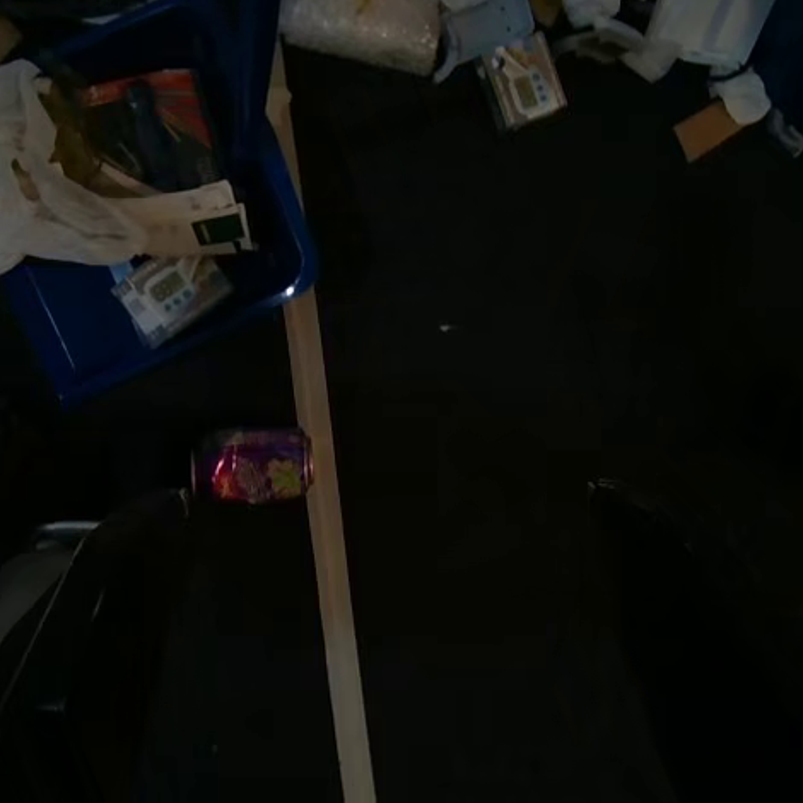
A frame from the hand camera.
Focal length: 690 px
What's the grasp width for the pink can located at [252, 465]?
57 mm
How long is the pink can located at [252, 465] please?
93 mm
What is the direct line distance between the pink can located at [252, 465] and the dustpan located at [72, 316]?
180 mm
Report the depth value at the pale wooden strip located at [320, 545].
578 mm
